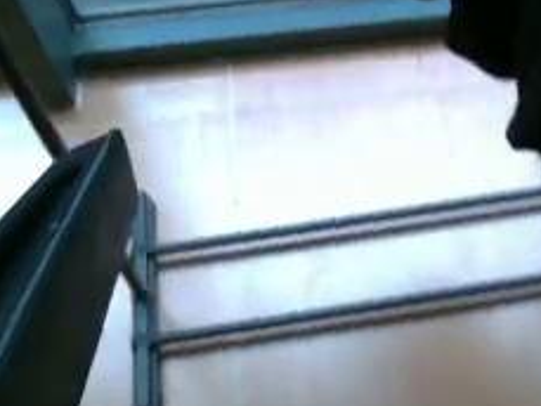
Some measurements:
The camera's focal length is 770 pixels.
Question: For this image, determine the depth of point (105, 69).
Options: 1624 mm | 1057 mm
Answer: 1624 mm

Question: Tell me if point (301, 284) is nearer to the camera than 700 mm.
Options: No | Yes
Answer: No

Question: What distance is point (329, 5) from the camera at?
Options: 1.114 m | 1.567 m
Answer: 1.567 m

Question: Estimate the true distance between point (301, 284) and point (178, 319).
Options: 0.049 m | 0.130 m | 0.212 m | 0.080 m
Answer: 0.212 m

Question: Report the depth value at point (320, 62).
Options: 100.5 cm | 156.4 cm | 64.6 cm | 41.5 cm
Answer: 156.4 cm

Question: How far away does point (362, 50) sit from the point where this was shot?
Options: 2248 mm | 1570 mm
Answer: 1570 mm

